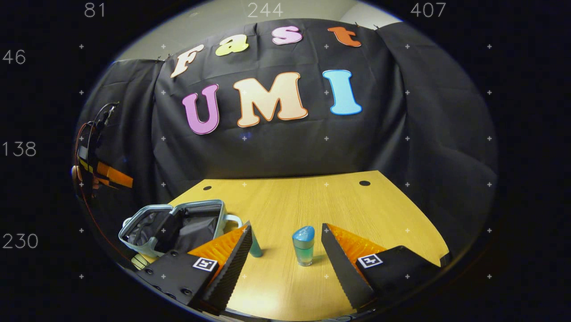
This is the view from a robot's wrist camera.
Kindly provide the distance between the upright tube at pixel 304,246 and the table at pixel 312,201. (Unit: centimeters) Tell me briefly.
Approximately 35.6 cm.
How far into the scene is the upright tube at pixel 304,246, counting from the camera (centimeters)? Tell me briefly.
22.1 cm from the camera.
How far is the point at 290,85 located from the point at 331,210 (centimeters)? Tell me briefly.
I'd say 71.3 cm.
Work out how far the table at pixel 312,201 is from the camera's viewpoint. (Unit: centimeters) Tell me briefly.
56.8 cm.
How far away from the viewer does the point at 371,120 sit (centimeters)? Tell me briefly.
I'd estimate 68.6 cm.
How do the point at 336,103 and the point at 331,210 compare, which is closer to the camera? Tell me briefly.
The closer one is the point at 331,210.
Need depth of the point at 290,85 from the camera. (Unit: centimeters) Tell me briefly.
66.7 cm.
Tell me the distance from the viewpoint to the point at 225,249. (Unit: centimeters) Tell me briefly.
The camera is 9.2 cm from the point at 225,249.
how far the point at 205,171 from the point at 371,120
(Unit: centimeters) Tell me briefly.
About 110.6 cm apart.
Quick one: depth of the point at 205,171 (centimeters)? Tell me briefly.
It's roughly 86.5 cm from the lens.
